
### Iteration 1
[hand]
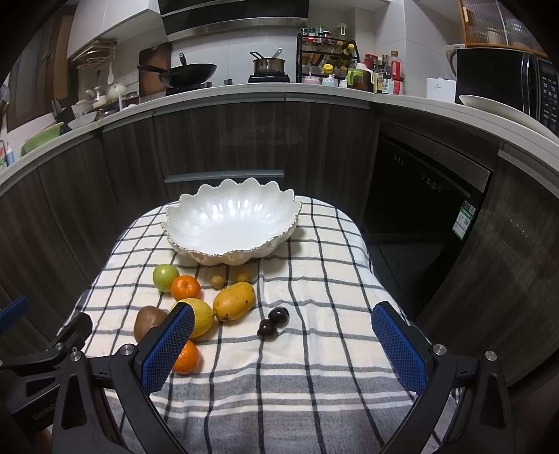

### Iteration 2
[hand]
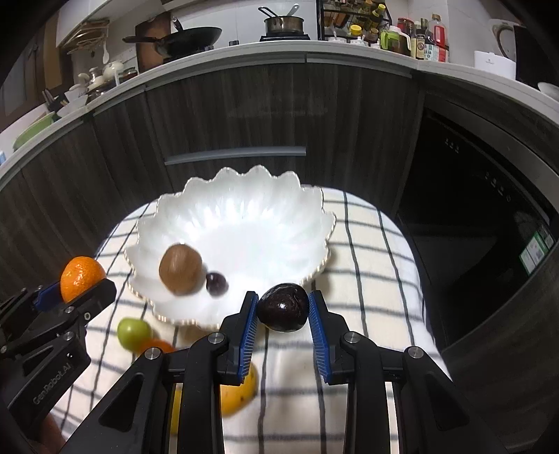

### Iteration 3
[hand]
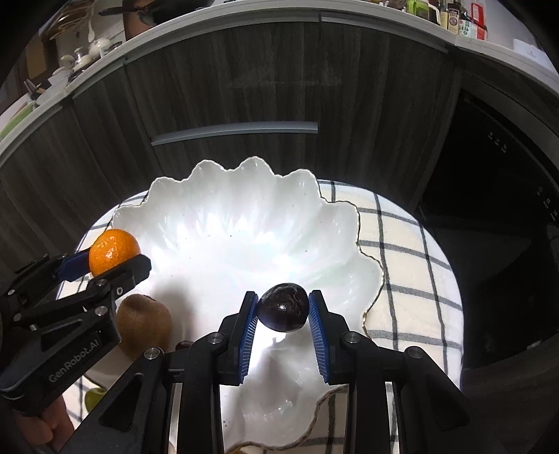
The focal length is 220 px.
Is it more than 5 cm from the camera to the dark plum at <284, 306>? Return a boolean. True
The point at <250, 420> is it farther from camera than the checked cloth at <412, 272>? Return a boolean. False
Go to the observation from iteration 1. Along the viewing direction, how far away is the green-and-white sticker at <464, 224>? The green-and-white sticker at <464, 224> has a depth from the camera of 36.1 cm.
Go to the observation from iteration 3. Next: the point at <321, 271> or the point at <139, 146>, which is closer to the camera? From the camera's viewpoint, the closer of the point at <321, 271> and the point at <139, 146> is the point at <321, 271>.
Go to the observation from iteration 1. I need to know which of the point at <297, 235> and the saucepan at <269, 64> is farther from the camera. Looking at the point at <297, 235> and the saucepan at <269, 64>, the one further back is the saucepan at <269, 64>.
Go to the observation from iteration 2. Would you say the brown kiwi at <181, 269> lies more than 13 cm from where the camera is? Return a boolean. True
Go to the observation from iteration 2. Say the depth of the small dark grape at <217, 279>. The z-distance from the camera to the small dark grape at <217, 279> is 25.3 cm.
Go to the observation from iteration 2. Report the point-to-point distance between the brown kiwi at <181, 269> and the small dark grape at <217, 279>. From the brown kiwi at <181, 269> to the small dark grape at <217, 279> it is 4.7 cm.
